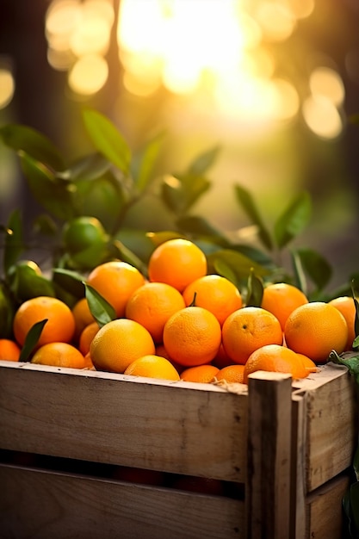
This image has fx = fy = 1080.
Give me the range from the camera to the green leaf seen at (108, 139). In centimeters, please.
151.8 centimeters.

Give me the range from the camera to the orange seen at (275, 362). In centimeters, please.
116.1 centimeters.

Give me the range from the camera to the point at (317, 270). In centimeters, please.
154.6 centimeters.

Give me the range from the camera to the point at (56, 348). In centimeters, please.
128.6 centimeters.

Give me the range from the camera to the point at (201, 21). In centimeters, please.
200.1 centimeters.

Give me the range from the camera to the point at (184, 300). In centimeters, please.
132.0 centimeters.

